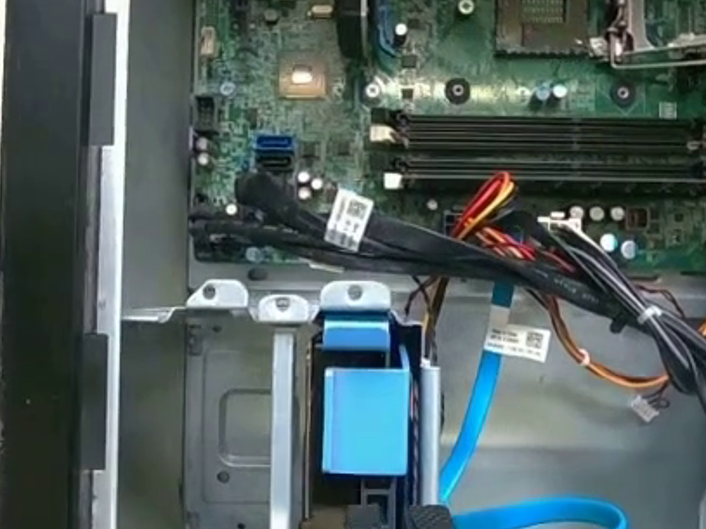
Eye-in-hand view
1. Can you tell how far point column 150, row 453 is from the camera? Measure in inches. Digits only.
10.1
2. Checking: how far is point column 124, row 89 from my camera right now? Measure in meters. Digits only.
0.164
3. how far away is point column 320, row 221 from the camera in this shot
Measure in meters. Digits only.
0.245
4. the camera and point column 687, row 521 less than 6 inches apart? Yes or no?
No
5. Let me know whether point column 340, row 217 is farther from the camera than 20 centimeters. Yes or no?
Yes
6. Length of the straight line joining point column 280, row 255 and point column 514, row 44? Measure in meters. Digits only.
0.144
